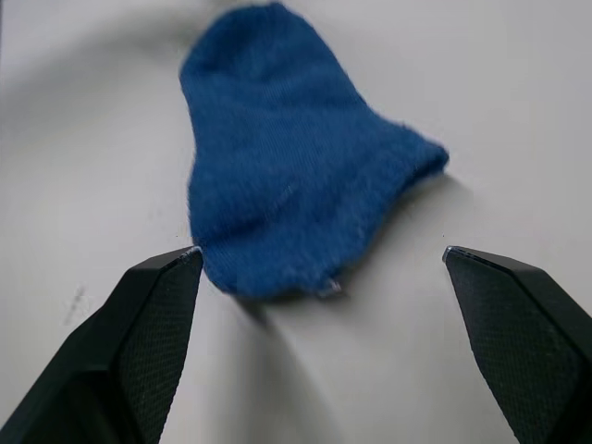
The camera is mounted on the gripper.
Point (x=498, y=256) and point (x=450, y=174): which one is nearer to the camera?
A) point (x=450, y=174)
B) point (x=498, y=256)
B)
Point (x=149, y=231) and point (x=333, y=413): which one is nearer to the camera?
A) point (x=333, y=413)
B) point (x=149, y=231)
A)
Point (x=550, y=297) and point (x=299, y=59): which one is nearer to the camera?
A) point (x=550, y=297)
B) point (x=299, y=59)
A)
What's the camera's distance to point (x=276, y=429)?
A) 139 millimeters
B) 45 millimeters
C) 66 millimeters
D) 95 millimeters
D)
Estimate the real-world distance between point (x=550, y=297) and point (x=498, y=256).
A) 20 millimeters
B) 31 millimeters
A)
